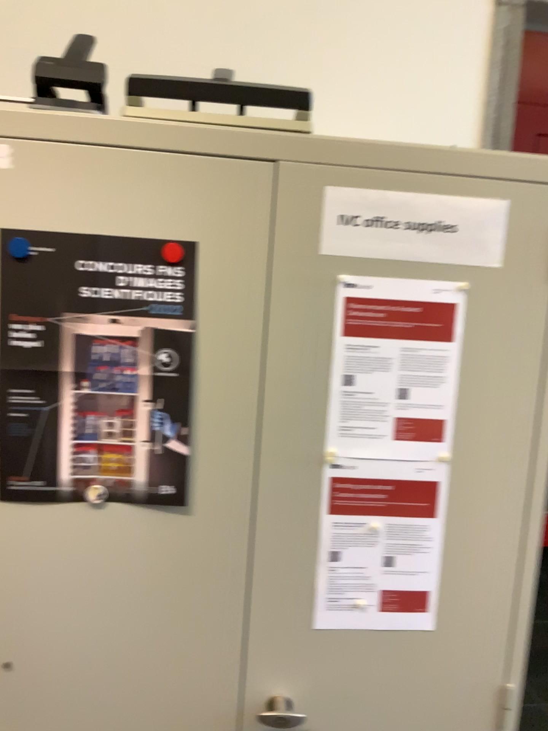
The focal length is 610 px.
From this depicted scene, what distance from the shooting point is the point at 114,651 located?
1.01 meters

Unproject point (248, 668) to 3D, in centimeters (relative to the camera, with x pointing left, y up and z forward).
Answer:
(4, -52, 103)

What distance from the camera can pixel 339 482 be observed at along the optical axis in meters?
1.01

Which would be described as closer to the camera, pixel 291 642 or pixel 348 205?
pixel 348 205

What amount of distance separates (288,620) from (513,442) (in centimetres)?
48

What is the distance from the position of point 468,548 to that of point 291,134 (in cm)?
74

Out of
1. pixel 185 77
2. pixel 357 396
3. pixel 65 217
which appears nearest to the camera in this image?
pixel 65 217

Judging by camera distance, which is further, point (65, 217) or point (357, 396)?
point (357, 396)

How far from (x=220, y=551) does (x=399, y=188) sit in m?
0.65

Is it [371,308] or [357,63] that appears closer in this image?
[371,308]

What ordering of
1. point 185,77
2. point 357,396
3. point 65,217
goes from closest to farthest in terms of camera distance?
point 65,217, point 357,396, point 185,77

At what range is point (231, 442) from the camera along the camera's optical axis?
3.24 ft

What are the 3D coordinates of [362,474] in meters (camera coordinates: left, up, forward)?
(-0.15, -0.19, 1.01)

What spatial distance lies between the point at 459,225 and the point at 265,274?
1.05 feet

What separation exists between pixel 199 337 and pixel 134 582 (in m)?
0.42

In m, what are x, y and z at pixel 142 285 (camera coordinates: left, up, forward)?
(0.20, 0.11, 0.94)

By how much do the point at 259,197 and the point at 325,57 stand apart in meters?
0.68

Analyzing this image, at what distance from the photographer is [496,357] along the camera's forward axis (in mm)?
1010

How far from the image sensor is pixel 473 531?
1040 millimetres

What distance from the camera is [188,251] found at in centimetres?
94

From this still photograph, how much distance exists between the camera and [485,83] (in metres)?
1.48

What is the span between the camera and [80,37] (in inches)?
42.0

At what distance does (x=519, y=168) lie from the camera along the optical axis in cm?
99
